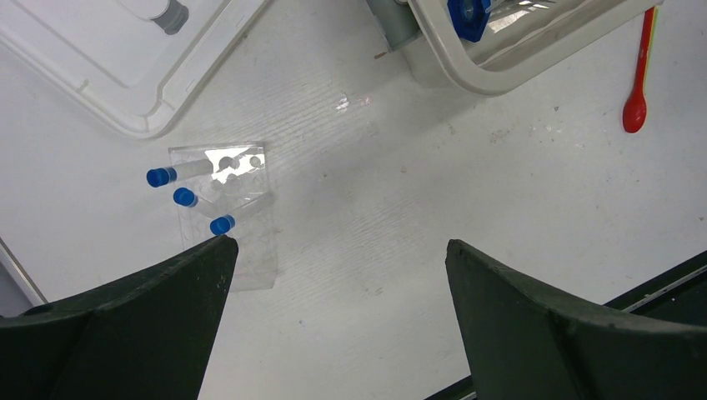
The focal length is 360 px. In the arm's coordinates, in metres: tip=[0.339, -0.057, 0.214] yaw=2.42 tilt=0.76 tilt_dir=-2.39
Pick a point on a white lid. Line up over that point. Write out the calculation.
White lid: pixel (128, 68)
Spot straight below the gripper: (328, 193)
Error right in the image: about -0.178 m
Error up in the image: about 0.113 m
Image right, in the arm's axes = (cos(yaw), sin(yaw)) = (cos(2.42), sin(2.42)) = (-0.751, 0.661)
Image up, in the arm's axes = (-sin(yaw), cos(yaw)) = (-0.661, -0.751)
Move = error right * image right + error up * image up = -0.178 * (-0.751, 0.661) + 0.113 * (-0.661, -0.751) = (0.059, -0.203) m
Goal = tip + move = (0.339, -0.057) + (0.059, -0.203) = (0.398, -0.260) m
Distance to move = sqrt(0.059^2 + (-0.203)^2) = 0.211 m
Already lined up (within 0.02 m)? 0.211 >= 0.02, so no
